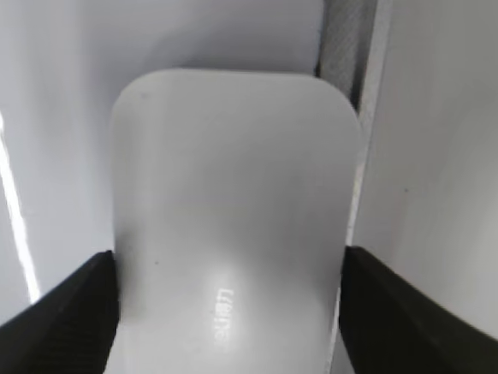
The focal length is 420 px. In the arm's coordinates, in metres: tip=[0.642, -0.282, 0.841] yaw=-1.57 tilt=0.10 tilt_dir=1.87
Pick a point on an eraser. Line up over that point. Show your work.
Eraser: at (230, 189)
Where the gripper would land: (228, 277)
Offset right in the picture ≈ 0.001 m
Offset up in the picture ≈ 0.032 m
Picture right, in the arm's axes = (cos(yaw), sin(yaw)) = (cos(-1.57), sin(-1.57)) = (0.001, -1.000)
Picture up, in the arm's axes = (-sin(yaw), cos(yaw)) = (1.000, 0.001)
Move = offset right × picture right + offset up × picture up = 0.001 × (0.001, -1.000) + 0.032 × (1.000, 0.001) = (0.032, -0.001) m
New position = tip + move = (0.642, -0.282) + (0.032, -0.001) = (0.674, -0.283) m
Length of the move = √(0.032² + (-0.001)²) = 0.032 m
Already lined up (within 0.02 m)? 0.032 ≥ 0.02, so no
